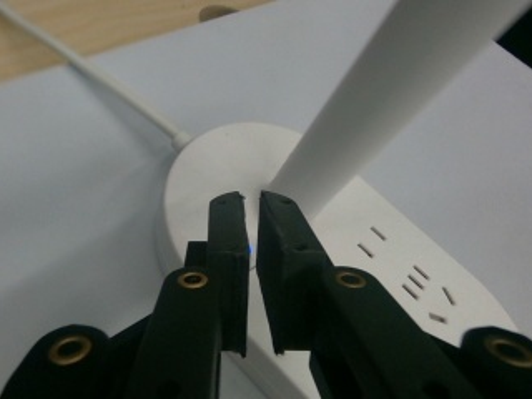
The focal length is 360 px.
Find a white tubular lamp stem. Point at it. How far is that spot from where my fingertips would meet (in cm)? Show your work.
Where the fingertips would meet: at (247, 223), depth ≈ 11.4 cm
White tubular lamp stem: at (433, 34), depth ≈ 7.7 cm
Forward = object depth - fingertip depth = 7.7 - 11.4 = -3.7 cm
Right of the fingertips ≈ 3.7 cm
Down from the fingertips ≈ -4.3 cm
Total distance = √(forward² + right² + down²) = √((-3.7)² + 3.7² + (-4.3)²) = 6.8 cm
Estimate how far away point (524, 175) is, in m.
0.268
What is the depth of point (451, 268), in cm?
16.2
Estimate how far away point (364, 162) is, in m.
0.113
